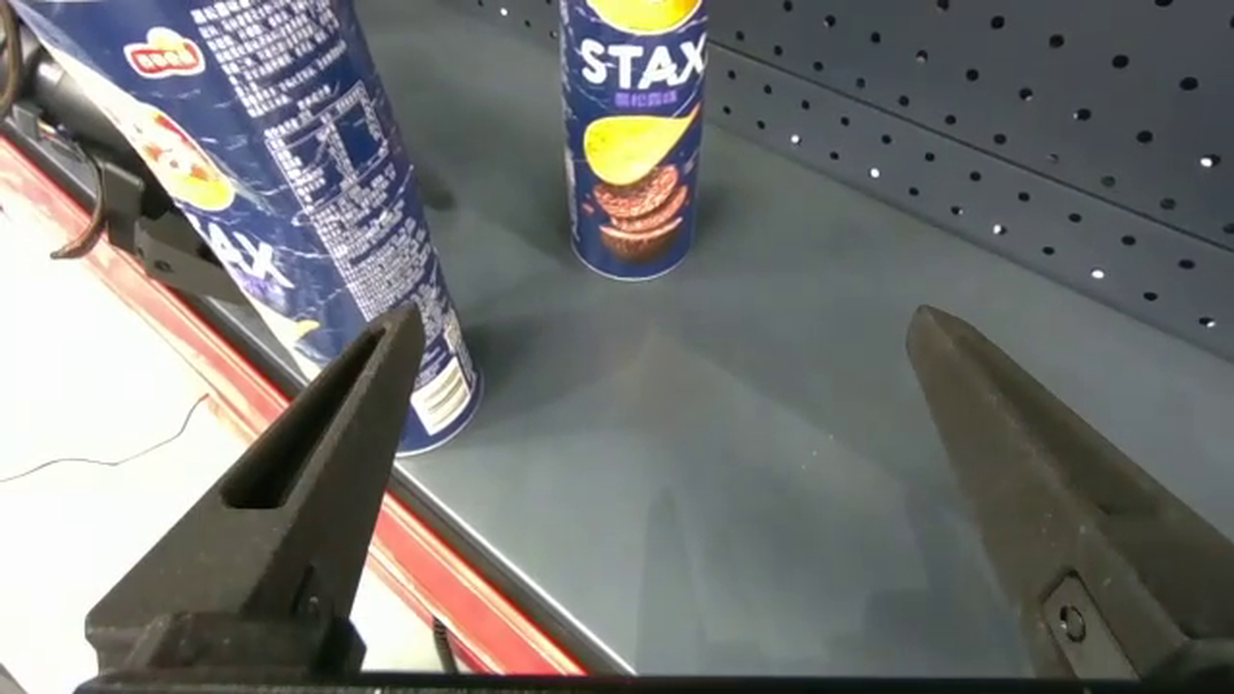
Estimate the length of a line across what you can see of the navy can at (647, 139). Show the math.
Physical size ≈ 5.6 cm
Endpoints: (567, 139), (700, 139)
Apparent size = 700 - 567 = 133 px
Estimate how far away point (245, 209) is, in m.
0.156
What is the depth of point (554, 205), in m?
0.366
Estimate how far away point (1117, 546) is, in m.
0.070
